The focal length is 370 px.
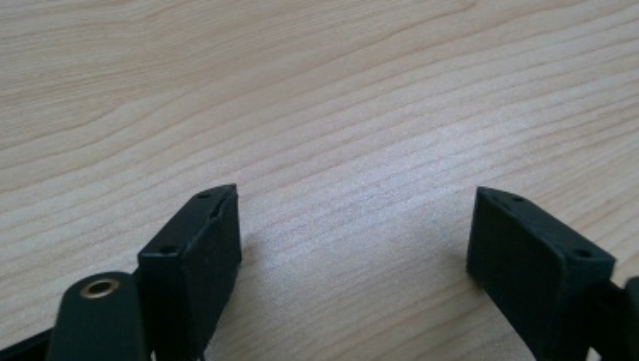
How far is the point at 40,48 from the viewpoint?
0.496 ft

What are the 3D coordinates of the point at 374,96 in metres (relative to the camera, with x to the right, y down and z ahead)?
(0.020, -0.031, 0.138)

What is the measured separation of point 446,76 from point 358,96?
1.42 inches

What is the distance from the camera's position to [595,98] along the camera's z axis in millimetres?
138

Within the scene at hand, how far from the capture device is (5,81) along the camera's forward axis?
141 mm

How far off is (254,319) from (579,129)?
0.413 ft

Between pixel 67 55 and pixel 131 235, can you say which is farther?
pixel 67 55

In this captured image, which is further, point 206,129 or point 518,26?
point 518,26

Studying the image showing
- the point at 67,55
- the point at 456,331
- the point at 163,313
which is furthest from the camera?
the point at 67,55

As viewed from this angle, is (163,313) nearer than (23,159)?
Yes

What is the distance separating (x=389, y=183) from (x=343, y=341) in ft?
0.16

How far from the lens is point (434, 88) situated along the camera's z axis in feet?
0.46

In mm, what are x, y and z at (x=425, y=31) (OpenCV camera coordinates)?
(45, -63, 157)

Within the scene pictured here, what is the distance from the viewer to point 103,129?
0.13 metres

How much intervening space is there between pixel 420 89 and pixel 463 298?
0.254 feet

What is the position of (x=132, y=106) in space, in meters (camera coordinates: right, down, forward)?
(-0.068, -0.027, 0.135)

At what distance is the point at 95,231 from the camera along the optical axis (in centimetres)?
10.9

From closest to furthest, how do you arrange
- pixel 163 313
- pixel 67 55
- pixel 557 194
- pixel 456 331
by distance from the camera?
pixel 163 313 < pixel 456 331 < pixel 557 194 < pixel 67 55

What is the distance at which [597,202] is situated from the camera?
0.12 m

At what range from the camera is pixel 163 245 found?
0.07 metres

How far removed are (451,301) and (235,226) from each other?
0.06m

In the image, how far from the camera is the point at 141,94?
0.452 feet

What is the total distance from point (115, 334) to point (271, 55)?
0.395ft
